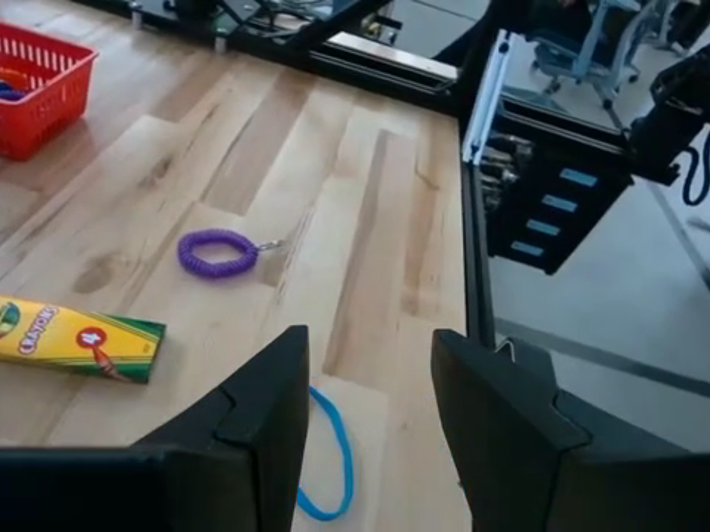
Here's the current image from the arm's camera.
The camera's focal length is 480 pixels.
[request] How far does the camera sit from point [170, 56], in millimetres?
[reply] 537 millimeters
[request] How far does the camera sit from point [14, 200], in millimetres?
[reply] 323 millimeters
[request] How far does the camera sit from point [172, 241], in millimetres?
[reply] 336 millimeters
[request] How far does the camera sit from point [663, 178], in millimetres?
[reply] 623 millimeters
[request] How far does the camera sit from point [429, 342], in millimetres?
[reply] 336 millimeters
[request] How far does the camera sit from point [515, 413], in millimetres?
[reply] 68 millimeters
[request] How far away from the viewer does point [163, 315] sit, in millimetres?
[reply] 290 millimeters
